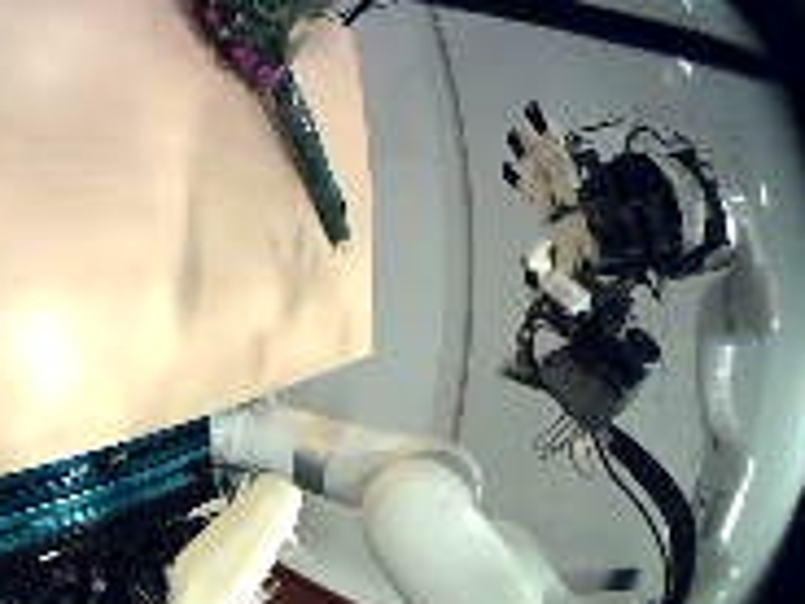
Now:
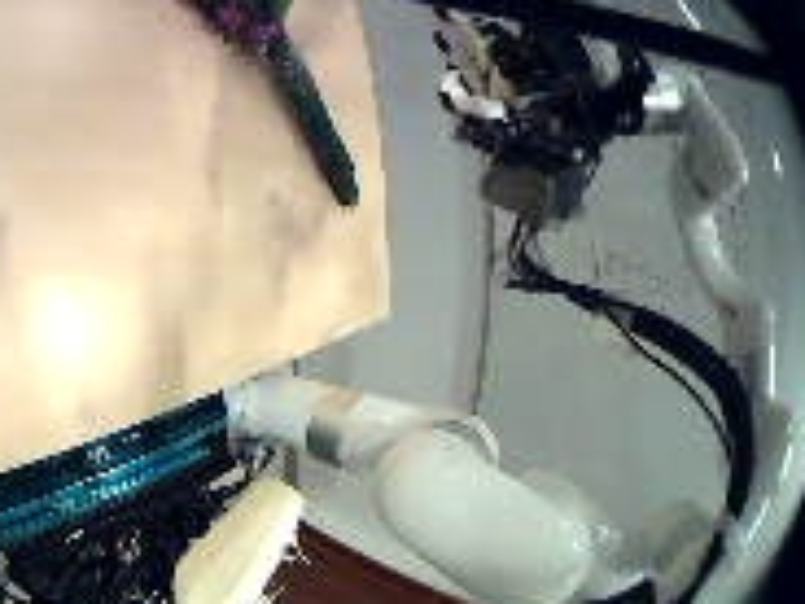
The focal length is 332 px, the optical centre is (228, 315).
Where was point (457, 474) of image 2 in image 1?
[437, 506]
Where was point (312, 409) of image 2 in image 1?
[299, 436]
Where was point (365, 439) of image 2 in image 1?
[350, 467]
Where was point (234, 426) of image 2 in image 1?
[218, 452]
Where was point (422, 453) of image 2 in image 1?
[407, 482]
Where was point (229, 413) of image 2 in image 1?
[214, 439]
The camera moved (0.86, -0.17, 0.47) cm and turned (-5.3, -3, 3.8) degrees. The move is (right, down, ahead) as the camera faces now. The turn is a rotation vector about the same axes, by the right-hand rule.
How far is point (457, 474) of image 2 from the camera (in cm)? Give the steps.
In image 1: (437, 506)
Lens distortion: too large to triangulate
Estimated depth: about 21.0 cm
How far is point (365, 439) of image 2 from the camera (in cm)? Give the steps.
In image 1: (350, 467)
Lens distortion: too large to triangulate
Estimated depth: about 29.5 cm
